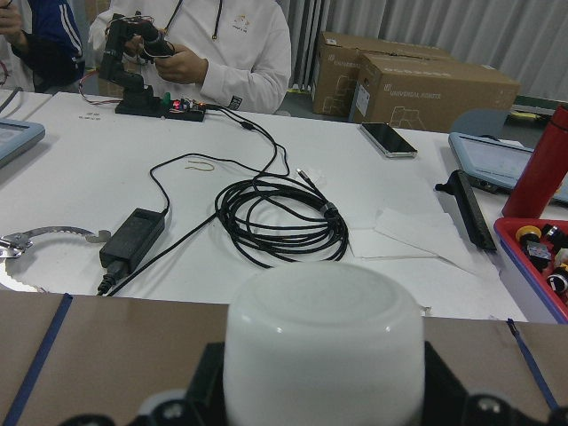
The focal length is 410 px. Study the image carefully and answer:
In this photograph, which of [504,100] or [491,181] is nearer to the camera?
[491,181]

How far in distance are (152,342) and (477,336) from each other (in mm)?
337

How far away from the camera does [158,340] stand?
392 mm

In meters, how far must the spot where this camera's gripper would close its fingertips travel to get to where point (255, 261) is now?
0.439

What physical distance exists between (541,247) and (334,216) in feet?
1.095

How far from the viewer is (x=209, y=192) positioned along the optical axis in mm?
725

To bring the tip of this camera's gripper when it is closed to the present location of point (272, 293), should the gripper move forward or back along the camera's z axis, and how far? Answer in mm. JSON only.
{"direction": "back", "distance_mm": 44}

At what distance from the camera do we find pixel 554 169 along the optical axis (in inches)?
27.53

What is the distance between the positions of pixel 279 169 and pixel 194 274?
324mm

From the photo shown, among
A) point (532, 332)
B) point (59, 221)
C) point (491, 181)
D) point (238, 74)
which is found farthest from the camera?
point (238, 74)

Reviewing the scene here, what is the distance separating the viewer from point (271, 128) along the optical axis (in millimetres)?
966

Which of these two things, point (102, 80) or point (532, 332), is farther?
point (102, 80)

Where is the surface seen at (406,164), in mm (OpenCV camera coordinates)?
(257, -101, 902)

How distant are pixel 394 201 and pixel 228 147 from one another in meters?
0.357

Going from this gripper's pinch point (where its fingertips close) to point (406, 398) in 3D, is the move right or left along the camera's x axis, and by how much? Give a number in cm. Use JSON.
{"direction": "right", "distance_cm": 2.0}

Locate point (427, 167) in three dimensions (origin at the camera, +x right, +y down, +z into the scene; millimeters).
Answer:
(304, -95, 903)

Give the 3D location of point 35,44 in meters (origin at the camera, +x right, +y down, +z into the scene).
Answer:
(-0.699, -0.458, 1.127)

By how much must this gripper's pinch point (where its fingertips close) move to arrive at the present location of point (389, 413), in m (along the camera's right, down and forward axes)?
(0.014, -0.009, -0.057)

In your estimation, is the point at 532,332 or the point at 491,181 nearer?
the point at 532,332

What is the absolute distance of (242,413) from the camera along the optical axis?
0.112 metres

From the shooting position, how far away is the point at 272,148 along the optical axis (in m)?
0.884

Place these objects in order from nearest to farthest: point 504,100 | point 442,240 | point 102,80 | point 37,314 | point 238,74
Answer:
1. point 37,314
2. point 442,240
3. point 102,80
4. point 238,74
5. point 504,100

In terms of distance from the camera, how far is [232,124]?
3.129ft

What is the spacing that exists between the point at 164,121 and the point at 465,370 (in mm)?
781

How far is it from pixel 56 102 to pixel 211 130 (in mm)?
366

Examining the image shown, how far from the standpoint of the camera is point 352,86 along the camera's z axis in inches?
107.23

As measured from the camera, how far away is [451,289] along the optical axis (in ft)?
1.979
